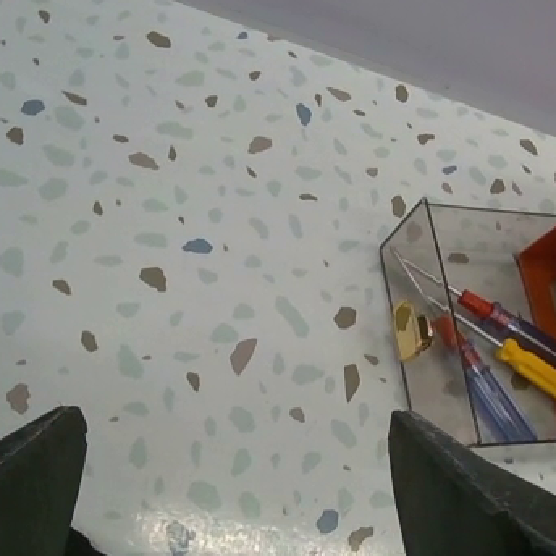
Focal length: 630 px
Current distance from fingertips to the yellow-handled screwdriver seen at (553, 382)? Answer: The fingertips are 359 millimetres from the yellow-handled screwdriver seen at (553, 382).
